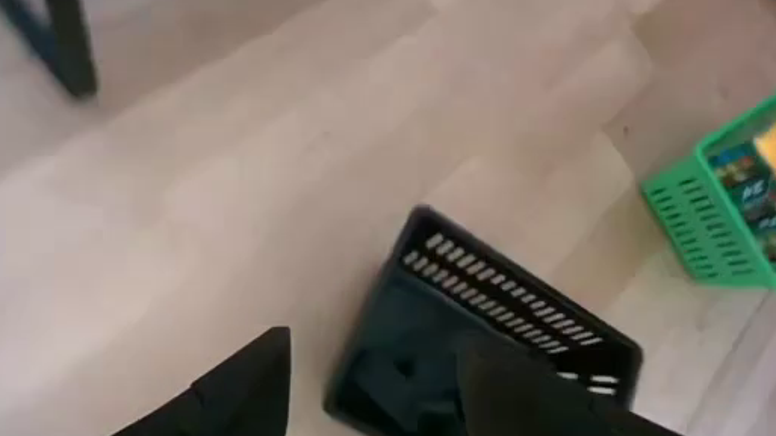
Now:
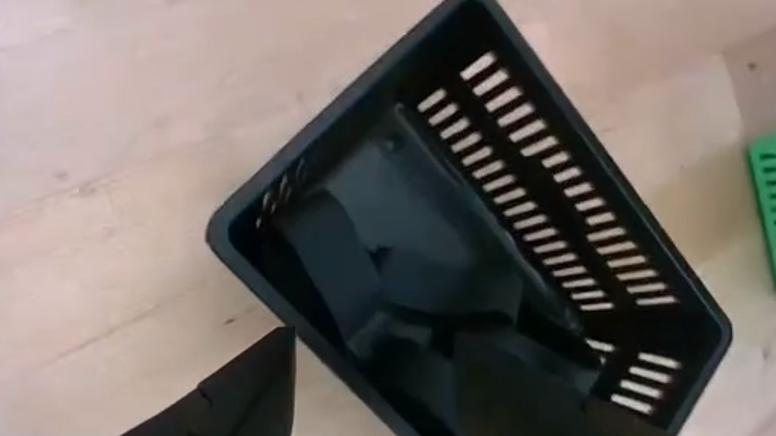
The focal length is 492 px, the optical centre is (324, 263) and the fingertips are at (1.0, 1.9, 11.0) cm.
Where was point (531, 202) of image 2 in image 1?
[493, 300]
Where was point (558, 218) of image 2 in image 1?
[513, 307]
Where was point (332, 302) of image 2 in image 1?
[388, 409]
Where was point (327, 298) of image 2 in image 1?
[385, 408]
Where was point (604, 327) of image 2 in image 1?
[566, 362]
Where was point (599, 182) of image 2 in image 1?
[529, 287]
